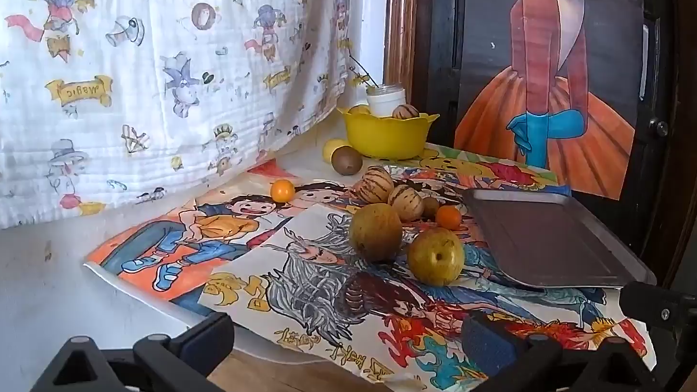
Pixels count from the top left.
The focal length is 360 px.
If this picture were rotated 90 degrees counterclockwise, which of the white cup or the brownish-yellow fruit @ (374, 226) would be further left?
The white cup

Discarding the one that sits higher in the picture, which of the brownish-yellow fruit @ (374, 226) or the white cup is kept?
The brownish-yellow fruit

